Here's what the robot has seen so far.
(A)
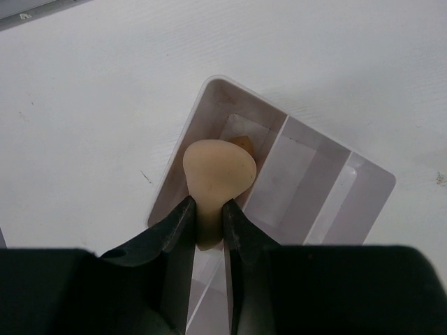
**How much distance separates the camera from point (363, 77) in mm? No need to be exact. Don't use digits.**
two hundred fifty-six millimetres

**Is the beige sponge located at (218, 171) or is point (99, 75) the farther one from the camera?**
point (99, 75)

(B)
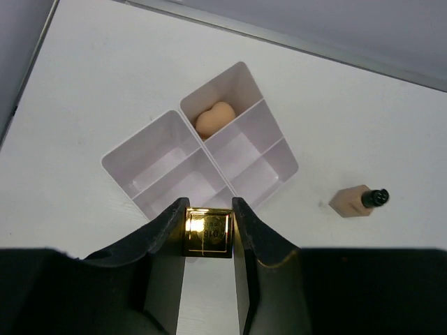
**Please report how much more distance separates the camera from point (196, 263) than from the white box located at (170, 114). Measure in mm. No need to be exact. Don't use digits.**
ninety-five millimetres

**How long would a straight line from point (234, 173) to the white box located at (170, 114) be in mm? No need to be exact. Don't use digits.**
one hundred sixty millimetres

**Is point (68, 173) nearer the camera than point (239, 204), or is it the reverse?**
point (239, 204)

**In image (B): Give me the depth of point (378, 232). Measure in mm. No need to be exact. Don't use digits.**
four hundred twenty-eight millimetres

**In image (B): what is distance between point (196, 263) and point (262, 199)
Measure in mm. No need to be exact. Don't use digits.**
one hundred thirty-two millimetres

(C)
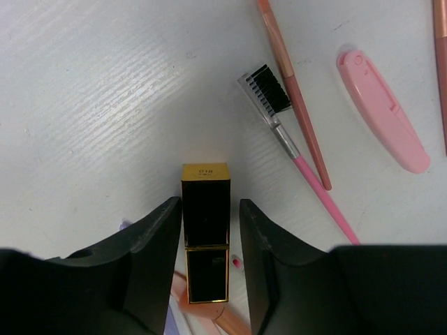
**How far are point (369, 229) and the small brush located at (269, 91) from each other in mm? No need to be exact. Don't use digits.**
one hundred seven millimetres

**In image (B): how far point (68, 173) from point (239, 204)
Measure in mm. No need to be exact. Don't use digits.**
three hundred forty-five millimetres

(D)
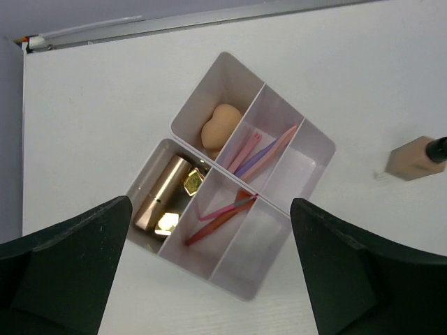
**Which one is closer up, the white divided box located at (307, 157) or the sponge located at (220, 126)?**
the sponge

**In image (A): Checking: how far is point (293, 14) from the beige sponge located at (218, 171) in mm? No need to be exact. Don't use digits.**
two hundred nine millimetres

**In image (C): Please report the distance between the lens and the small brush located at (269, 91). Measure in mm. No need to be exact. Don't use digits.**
one hundred twenty-eight millimetres

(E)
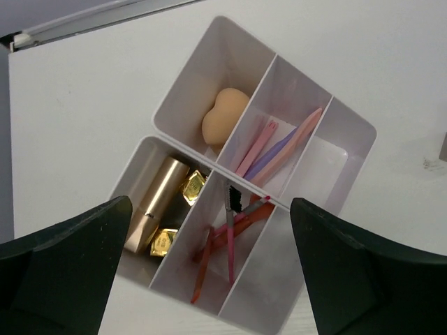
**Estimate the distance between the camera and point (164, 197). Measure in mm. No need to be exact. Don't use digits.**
two hundred sixteen millimetres

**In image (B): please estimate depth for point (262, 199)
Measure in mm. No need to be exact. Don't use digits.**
four hundred four millimetres

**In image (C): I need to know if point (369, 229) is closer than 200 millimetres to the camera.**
yes

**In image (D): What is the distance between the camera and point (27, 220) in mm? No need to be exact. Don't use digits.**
three hundred seventy millimetres

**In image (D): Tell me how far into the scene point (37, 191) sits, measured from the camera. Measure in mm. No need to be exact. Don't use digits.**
three hundred seventy-seven millimetres

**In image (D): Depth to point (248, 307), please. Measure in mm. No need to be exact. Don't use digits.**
three hundred thirty millimetres

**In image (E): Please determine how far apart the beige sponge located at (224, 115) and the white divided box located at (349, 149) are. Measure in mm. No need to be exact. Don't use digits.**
one hundred thirty-nine millimetres

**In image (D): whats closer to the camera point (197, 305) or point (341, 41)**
point (197, 305)

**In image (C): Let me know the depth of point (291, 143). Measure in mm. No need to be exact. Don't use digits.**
one hundred forty millimetres

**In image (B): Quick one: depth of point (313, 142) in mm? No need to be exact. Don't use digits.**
four hundred forty-five millimetres

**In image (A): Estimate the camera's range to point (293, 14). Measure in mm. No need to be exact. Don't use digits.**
two hundred fifty-seven millimetres

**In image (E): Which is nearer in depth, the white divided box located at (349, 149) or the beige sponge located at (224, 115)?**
the beige sponge

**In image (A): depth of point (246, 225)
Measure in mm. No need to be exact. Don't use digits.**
one hundred millimetres

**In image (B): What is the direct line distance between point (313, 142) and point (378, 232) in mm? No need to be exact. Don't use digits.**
one hundred seventy-three millimetres

